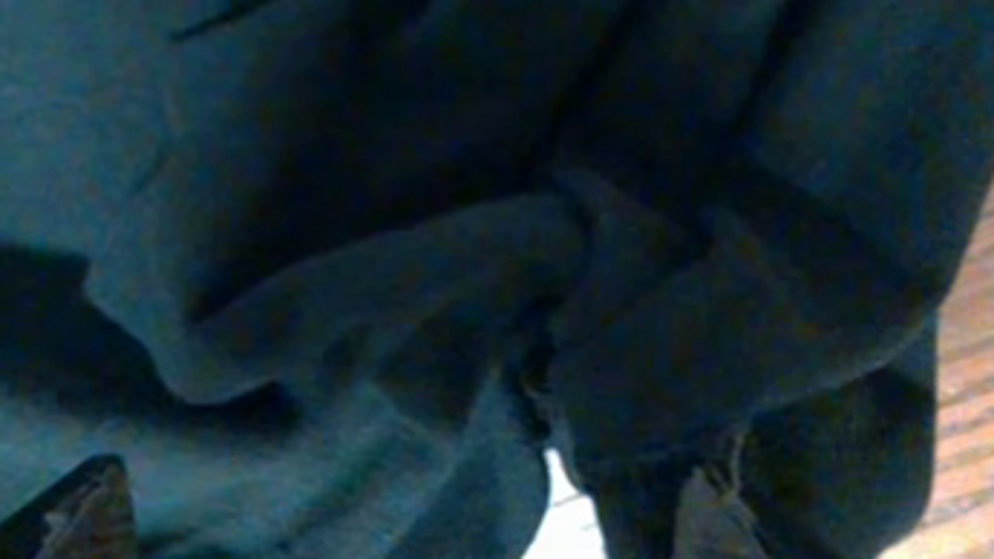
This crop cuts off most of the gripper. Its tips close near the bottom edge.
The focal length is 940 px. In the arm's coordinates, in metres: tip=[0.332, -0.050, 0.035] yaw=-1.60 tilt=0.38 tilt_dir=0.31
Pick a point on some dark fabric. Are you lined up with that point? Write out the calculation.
Dark fabric: at (257, 56)
Where the gripper would land: (434, 440)
Gap right in the picture ~ -0.027 m
Gap up in the picture ~ 0.051 m
Picture right, in the arm's axes = (cos(yaw), sin(yaw)) = (cos(-1.60), sin(-1.60)) = (-0.029, -1.000)
Picture up, in the arm's axes = (-sin(yaw), cos(yaw)) = (1.000, -0.029)
Move = gap right * picture right + gap up * picture up = -0.027 * (-0.029, -1.000) + 0.051 * (1.000, -0.029) = (0.052, 0.026) m
Goal = tip + move = (0.332, -0.050) + (0.052, 0.026) = (0.384, -0.024) m
Distance to move = sqrt(0.052**2 + 0.026**2) = 0.058 m
Lined up (within 0.02 m)? 0.058 >= 0.02, so no
